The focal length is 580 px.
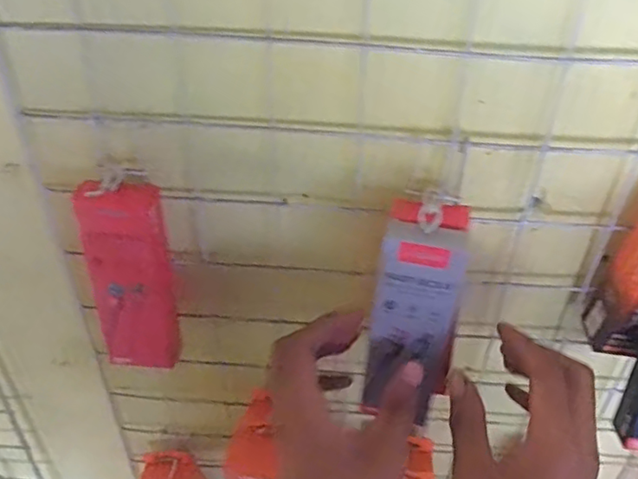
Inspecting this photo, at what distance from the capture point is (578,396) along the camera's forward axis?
33.0 cm

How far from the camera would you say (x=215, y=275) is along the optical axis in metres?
0.454

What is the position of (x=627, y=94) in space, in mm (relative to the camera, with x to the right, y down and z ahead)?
(188, -88, 349)

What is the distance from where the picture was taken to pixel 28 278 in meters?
0.512

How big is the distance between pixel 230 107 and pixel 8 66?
144mm

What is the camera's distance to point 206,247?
437 millimetres

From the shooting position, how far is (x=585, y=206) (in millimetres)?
401

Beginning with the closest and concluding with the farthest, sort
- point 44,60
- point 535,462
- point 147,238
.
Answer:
point 535,462 → point 44,60 → point 147,238

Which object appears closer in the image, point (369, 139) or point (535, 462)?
point (535, 462)

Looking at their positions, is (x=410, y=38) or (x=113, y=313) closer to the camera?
(x=410, y=38)

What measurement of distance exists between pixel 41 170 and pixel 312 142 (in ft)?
0.643

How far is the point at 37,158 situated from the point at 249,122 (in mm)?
158

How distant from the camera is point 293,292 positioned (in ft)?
1.540

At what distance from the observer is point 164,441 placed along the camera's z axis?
0.597 m

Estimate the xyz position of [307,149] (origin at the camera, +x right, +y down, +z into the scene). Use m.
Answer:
(-0.007, -0.060, 0.384)

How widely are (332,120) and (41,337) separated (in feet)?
1.229

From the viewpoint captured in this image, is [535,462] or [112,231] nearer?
[535,462]

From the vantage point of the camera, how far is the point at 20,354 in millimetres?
558

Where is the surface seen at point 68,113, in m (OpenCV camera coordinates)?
(-0.166, -0.084, 0.387)

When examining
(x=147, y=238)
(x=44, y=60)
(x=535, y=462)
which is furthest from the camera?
(x=147, y=238)

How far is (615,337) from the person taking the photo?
1.316 feet

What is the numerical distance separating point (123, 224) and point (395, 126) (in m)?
0.194

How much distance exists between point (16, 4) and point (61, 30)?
2.6cm
